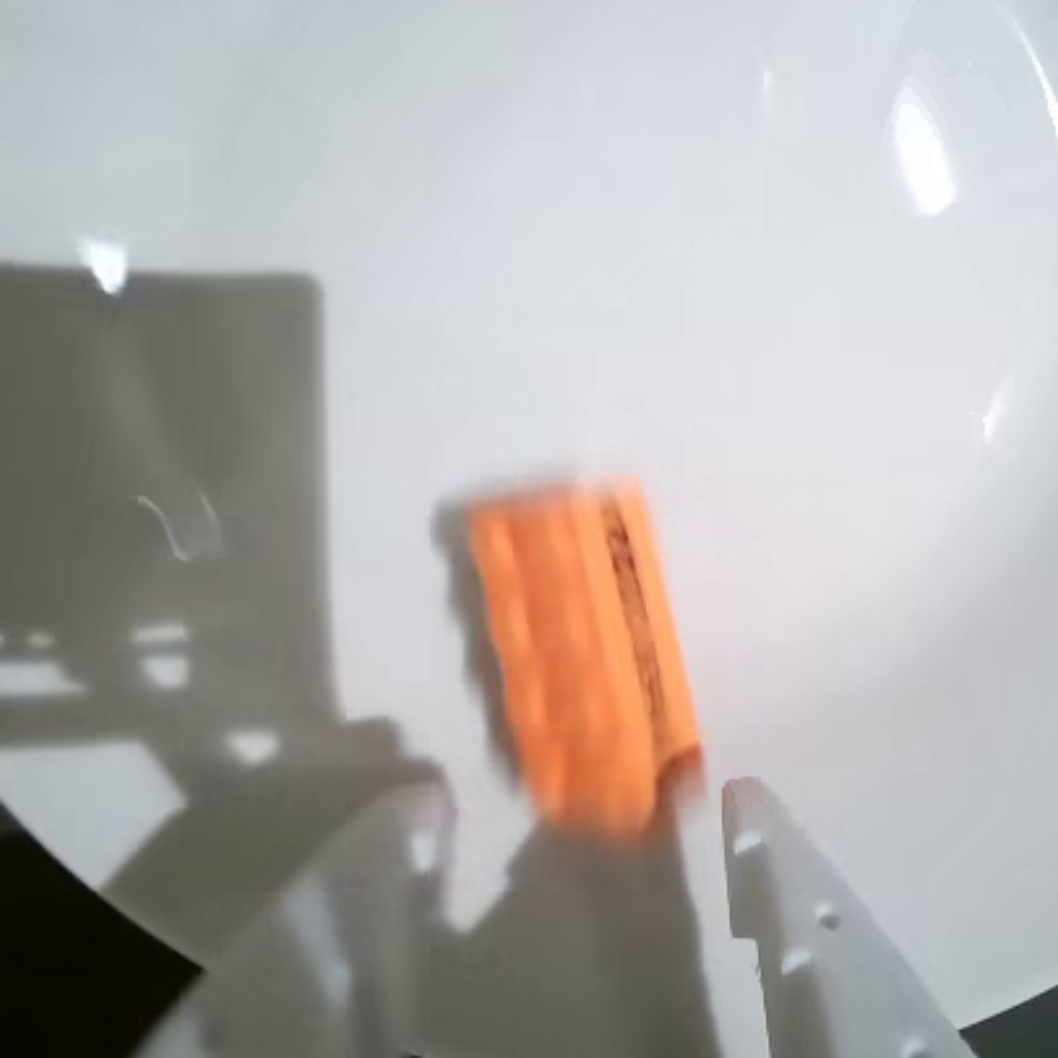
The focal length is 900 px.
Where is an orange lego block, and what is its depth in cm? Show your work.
Position in the image: (582, 644)
Edge pixels: (499, 679), (678, 642)
Apparent size = √((678 - 499)² + (679 - 642)²) = 183 px
Real size ≈ 2.2 cm
Distance from the camera = focal length · real size / apparent size = 900 · 2.2 / 183 = 10.8 cm
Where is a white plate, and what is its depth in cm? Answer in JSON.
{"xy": [1020, 327], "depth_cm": 12.0}
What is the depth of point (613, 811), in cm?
10.6
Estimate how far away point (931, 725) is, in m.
0.107
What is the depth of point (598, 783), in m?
0.107
